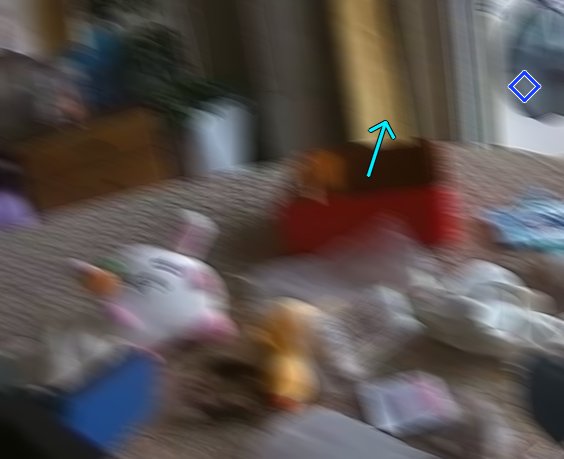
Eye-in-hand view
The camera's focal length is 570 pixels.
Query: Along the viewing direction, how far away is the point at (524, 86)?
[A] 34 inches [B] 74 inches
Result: [B]
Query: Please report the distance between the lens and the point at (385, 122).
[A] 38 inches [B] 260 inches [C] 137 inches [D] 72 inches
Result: [D]
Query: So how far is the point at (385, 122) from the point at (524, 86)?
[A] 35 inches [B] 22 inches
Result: [B]
